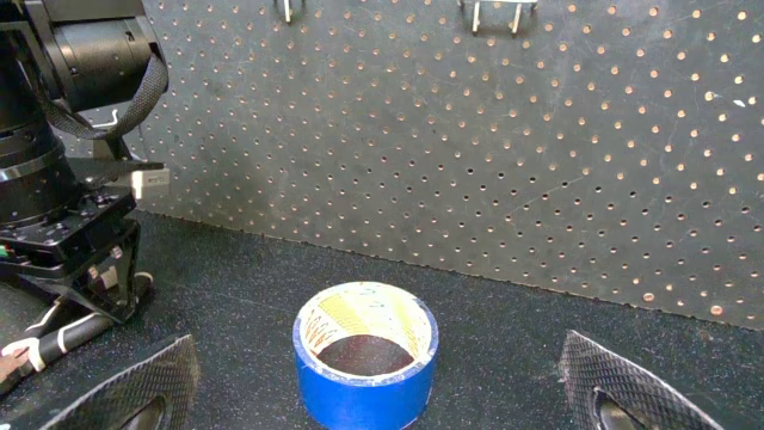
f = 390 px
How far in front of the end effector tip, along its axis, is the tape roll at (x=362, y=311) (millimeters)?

roughly 156 mm

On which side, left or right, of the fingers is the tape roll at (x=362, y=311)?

left

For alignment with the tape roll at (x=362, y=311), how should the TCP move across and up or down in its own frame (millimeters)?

left 17 mm, down 130 mm

